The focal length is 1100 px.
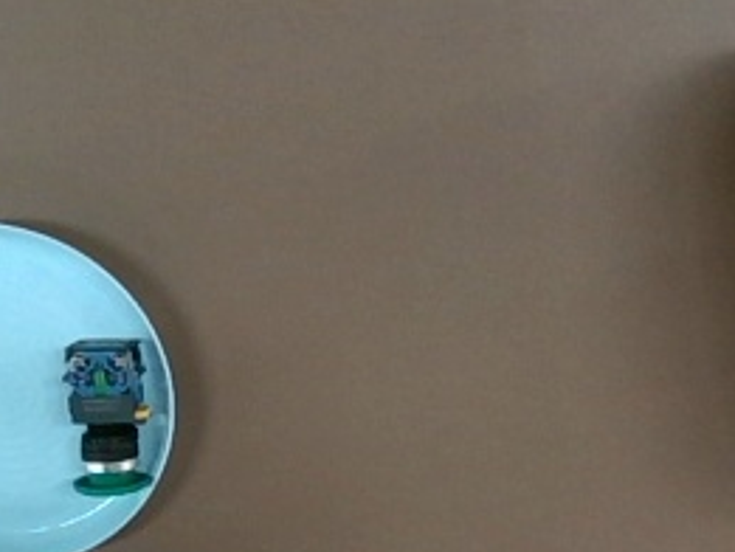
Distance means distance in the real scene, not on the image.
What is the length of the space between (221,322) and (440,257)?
0.120 meters

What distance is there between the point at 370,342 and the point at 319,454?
6.8cm

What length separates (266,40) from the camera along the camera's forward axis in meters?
0.557

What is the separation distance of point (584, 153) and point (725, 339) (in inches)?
4.96

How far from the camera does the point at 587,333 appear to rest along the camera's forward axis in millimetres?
576

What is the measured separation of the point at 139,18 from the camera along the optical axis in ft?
1.827

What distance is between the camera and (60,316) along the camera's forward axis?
0.580 m

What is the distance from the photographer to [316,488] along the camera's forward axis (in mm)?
592

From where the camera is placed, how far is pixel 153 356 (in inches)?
22.52

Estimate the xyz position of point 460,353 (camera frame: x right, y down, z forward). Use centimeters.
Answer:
(5.0, 4.2, 57.9)

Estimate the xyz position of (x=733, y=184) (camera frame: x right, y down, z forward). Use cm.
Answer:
(19.0, -4.7, 56.2)

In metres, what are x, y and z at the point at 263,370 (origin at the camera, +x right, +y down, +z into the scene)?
(-0.054, 0.051, 0.583)

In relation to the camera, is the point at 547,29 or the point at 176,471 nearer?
the point at 547,29

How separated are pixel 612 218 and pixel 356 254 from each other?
13.4 cm

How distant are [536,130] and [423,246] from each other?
8.2 cm

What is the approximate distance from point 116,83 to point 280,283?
12.6cm

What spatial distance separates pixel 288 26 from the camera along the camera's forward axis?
0.556 meters

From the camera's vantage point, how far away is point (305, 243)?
0.572m

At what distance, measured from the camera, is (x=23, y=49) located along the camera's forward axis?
0.560 meters
